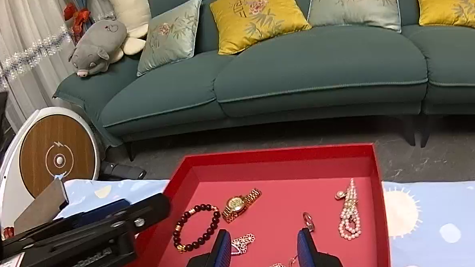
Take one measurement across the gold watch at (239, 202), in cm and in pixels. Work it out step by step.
Actual size ≈ 5.5 cm
Endpoints: (222, 216), (257, 189)
Size in the image = √((257 − 222)² + (216 − 189)²) = 44 px
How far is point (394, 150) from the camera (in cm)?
83.4
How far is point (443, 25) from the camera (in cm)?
67.2
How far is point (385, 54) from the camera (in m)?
0.62
